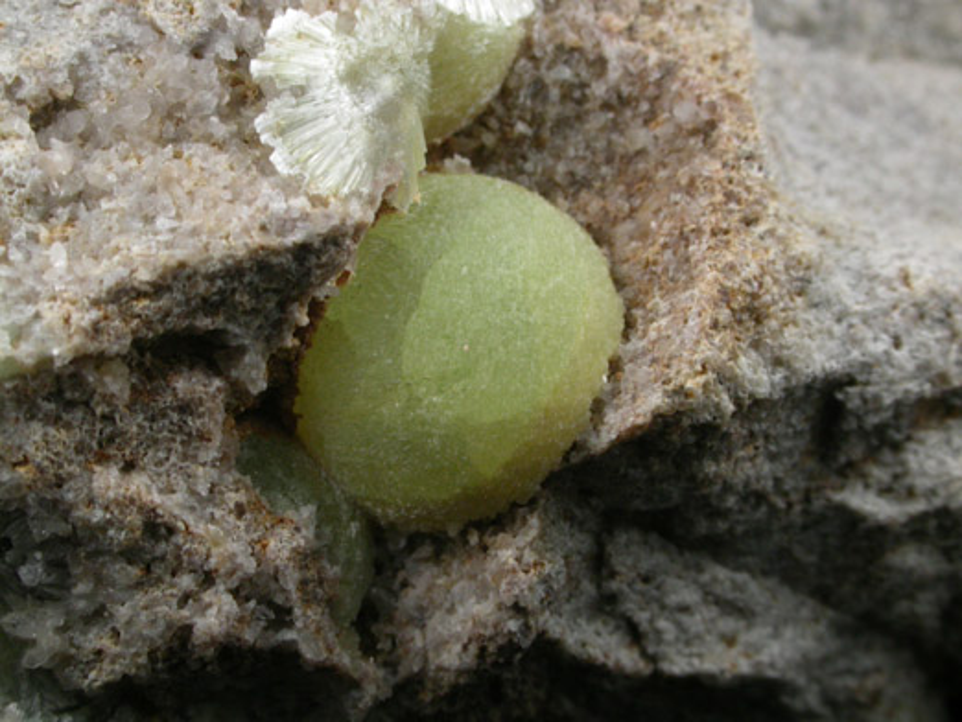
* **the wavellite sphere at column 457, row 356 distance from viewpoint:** 4.0 cm
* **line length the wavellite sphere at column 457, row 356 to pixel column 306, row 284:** 0.5 cm
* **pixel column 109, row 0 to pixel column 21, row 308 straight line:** 0.9 cm
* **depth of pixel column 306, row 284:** 3.8 cm
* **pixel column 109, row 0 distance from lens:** 3.9 cm
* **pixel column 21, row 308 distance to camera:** 3.6 cm
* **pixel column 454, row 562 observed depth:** 4.3 cm
